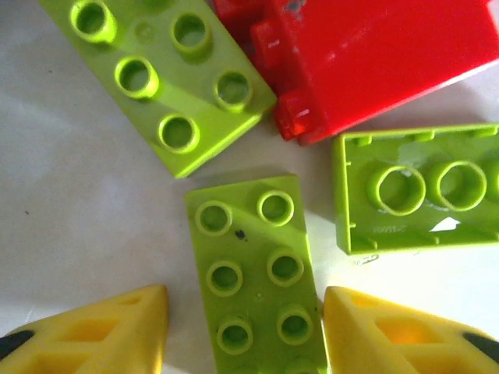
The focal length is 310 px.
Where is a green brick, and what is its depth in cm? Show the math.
Location: (409, 183)
Endpoints: (414, 129), (422, 249)
Apparent size = sqrt((422 - 414)^2 + (249 - 129)^2) = 120 px
Real size: about 3.1 cm
Depth = focal length * real size / apparent size = 310 * 3.1 / 120 = 8.0 cm
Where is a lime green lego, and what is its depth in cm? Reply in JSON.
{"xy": [167, 60], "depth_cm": 7.0}
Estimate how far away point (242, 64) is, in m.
0.070
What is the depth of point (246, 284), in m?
0.083
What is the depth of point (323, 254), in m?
0.093
